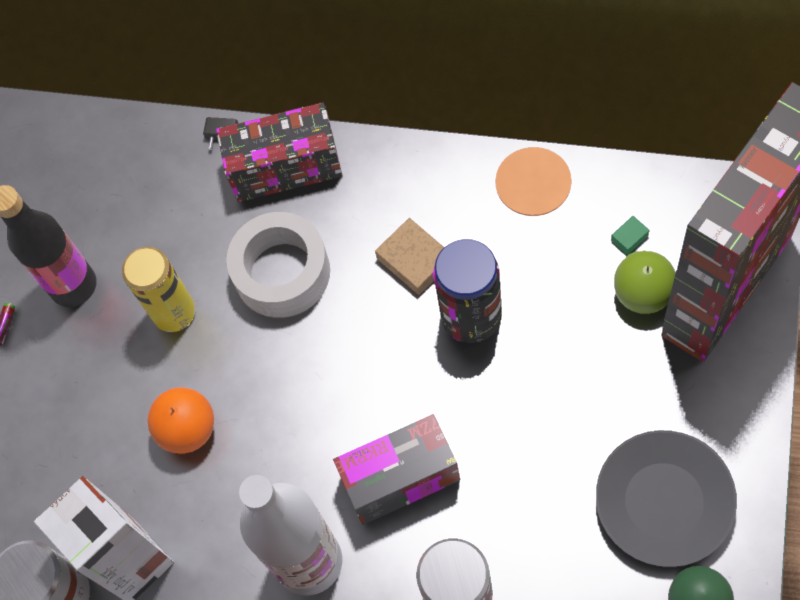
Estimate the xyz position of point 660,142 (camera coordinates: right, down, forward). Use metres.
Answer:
(0.363, -0.220, 1.877)

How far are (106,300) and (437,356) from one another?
40.7 cm

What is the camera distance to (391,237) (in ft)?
5.211

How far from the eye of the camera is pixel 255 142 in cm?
159.7

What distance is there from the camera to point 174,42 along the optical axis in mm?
1846

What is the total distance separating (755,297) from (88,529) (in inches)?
30.76

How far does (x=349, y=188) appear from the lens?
1.645 meters

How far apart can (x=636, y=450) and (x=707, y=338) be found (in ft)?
0.474

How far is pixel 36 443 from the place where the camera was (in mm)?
1555

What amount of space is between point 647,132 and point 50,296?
831mm

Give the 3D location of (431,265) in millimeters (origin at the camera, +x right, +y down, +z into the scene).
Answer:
(37, -40, 1570)

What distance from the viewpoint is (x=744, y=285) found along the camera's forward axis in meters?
1.427

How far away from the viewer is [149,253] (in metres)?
1.486

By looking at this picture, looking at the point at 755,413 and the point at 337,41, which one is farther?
the point at 337,41

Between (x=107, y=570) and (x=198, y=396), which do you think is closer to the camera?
(x=107, y=570)

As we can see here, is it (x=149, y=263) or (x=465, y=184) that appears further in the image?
(x=465, y=184)

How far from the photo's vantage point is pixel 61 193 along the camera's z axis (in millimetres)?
1680
